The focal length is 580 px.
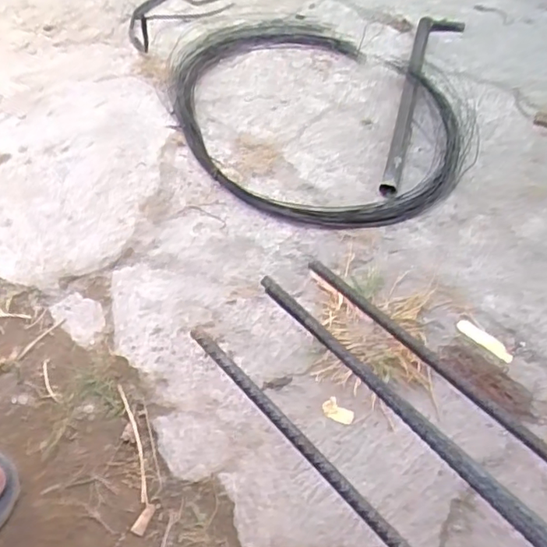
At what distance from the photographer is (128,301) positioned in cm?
61.1

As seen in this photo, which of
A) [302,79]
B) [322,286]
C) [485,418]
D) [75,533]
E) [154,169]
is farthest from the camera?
[302,79]

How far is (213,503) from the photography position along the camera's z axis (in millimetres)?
491

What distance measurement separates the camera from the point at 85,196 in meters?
0.70

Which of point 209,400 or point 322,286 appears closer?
point 209,400

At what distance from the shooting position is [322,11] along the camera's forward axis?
101.2cm

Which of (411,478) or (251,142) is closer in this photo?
(411,478)

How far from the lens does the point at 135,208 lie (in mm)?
686

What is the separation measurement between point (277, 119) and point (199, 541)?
55.8 centimetres

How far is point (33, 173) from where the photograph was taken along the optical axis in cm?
71.2

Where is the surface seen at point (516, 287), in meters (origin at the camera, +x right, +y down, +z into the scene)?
(0.269, 0.015, 0.648)

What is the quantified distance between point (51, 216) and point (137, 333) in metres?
0.19

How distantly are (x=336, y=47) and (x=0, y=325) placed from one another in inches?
26.10

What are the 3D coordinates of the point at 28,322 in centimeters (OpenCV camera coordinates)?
(-24.9, 4.9, 59.3)

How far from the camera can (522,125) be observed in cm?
84.3

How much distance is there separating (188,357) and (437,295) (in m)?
0.28

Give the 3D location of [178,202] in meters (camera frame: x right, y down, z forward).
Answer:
(-0.114, -0.086, 0.706)

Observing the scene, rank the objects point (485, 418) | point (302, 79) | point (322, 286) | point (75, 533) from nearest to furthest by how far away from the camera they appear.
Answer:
point (75, 533) < point (485, 418) < point (322, 286) < point (302, 79)

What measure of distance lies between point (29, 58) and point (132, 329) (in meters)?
0.53

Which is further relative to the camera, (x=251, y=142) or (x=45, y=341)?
(x=251, y=142)

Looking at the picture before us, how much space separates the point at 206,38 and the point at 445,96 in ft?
1.25

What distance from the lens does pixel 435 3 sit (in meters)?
1.06

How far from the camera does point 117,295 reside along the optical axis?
61.5 cm
